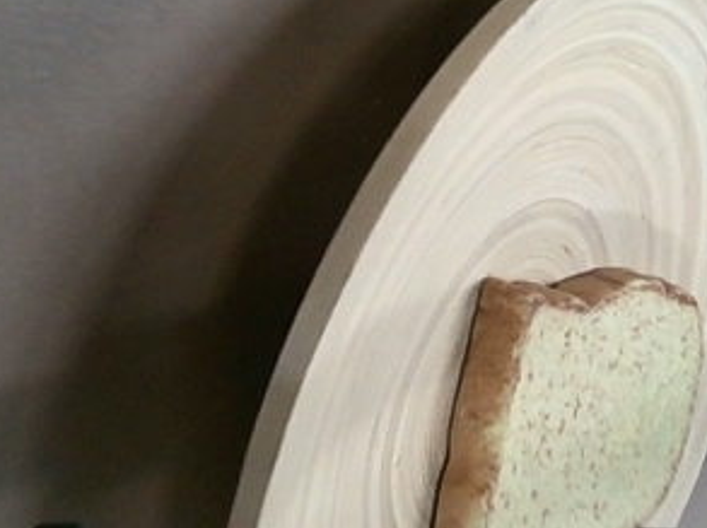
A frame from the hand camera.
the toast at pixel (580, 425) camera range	31 cm
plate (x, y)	(606, 97)
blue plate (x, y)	Not found
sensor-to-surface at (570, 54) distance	24 cm
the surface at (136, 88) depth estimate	18 cm
